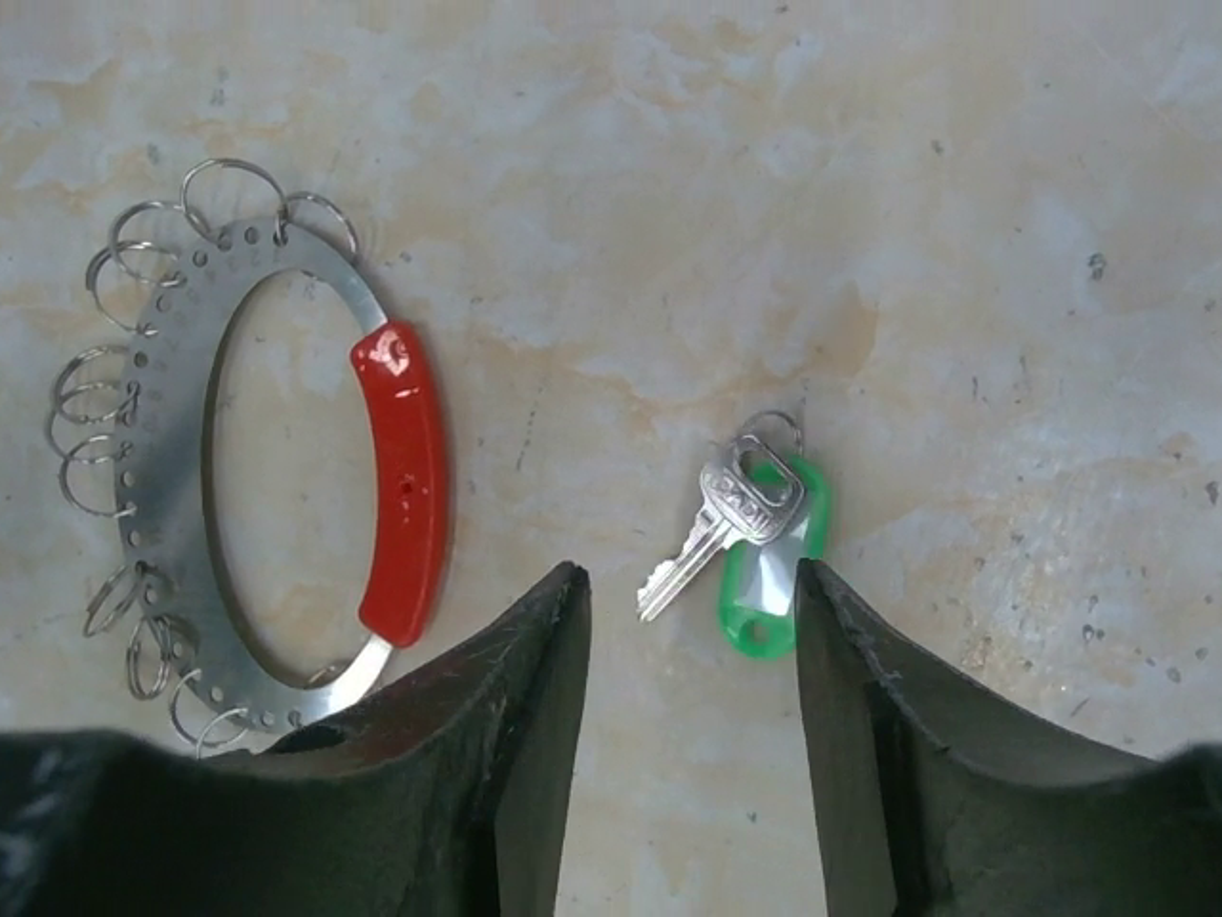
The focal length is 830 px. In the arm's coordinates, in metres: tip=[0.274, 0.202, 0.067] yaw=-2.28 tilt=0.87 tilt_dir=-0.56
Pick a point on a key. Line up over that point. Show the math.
Key: at (747, 514)
Spot straight below the gripper: (736, 545)
Gap right in the image ≈ 0.003 m
Gap up in the image ≈ 0.008 m
Image right, in the arm's axes = (cos(yaw), sin(yaw)) = (cos(-2.28), sin(-2.28)) = (-0.651, -0.759)
Image up, in the arm's axes = (-sin(yaw), cos(yaw)) = (0.759, -0.651)
Move = gap right × image right + gap up × image up = 0.003 × (-0.651, -0.759) + 0.008 × (0.759, -0.651) = (0.004, -0.007) m
New position = tip + move = (0.274, 0.202) + (0.004, -0.007) = (0.278, 0.195) m
Distance to move = √(0.004² + (-0.007)²) = 0.008 m
Lined up to begin with (within 0.02 m)? 0.008 < 0.02, so yes
